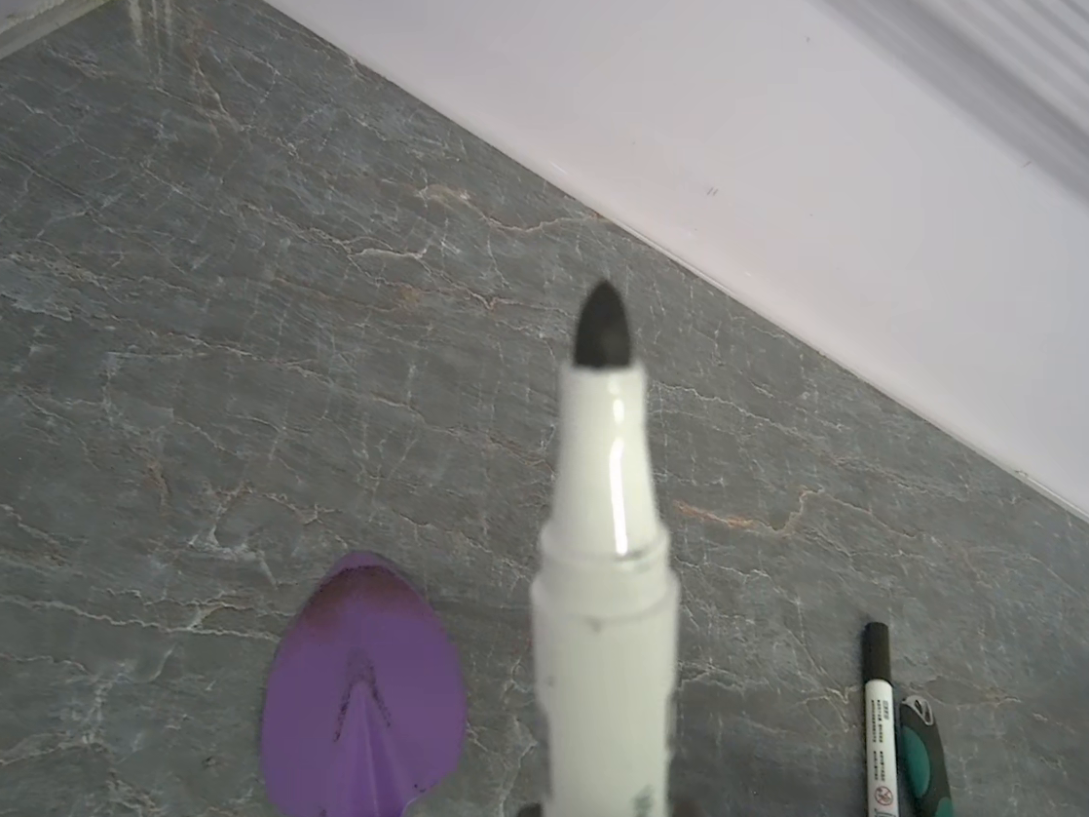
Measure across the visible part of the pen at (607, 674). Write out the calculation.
Real span ≈ 1.2 cm
Edge pixels: (535, 674), (675, 674)
Apparent span = 675 - 535 = 140 px
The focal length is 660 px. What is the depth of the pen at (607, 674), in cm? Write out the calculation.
Depth = focal length * real span / apparent span = 660 * 1.2 / 140 = 5.7 cm
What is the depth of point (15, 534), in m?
0.237
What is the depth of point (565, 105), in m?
0.467
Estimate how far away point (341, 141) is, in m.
0.398
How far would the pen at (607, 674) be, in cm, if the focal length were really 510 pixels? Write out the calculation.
Depth = focal length * real span / apparent span = 510 * 1.2 / 140 = 4.4 cm
